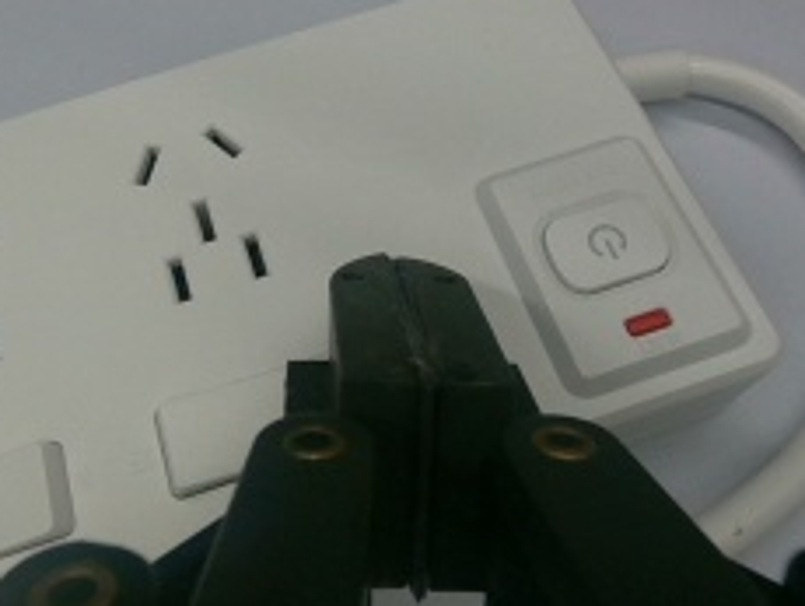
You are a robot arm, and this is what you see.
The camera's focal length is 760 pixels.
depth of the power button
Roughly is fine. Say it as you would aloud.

twelve centimetres

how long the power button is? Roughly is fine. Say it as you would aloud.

two centimetres

